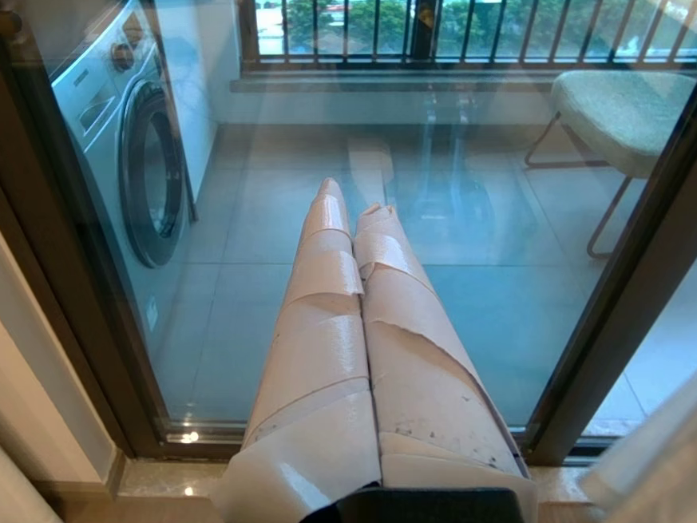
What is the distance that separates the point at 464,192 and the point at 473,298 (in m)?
0.242

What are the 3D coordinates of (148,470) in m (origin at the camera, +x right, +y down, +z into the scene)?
(-0.482, 0.503, 1.207)

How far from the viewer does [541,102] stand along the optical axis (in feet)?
2.431

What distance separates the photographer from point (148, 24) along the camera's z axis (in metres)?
0.635

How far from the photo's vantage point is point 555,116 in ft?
2.471

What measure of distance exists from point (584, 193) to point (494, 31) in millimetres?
304

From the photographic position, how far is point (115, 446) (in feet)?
3.647

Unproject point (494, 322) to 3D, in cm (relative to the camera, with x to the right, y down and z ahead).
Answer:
(28.0, 12.0, 103.3)

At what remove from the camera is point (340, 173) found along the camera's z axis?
79.5cm

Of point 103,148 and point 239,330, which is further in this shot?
point 239,330

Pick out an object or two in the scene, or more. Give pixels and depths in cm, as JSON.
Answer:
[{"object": "black railing", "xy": [473, 17], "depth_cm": 65.6}]

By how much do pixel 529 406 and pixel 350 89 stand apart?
848 millimetres

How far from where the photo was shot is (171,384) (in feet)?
3.689

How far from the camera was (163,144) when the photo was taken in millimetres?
745

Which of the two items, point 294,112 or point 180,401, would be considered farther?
point 180,401

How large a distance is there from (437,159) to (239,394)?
2.318 feet

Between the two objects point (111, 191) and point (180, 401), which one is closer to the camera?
point (111, 191)

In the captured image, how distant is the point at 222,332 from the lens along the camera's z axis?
102.9 cm
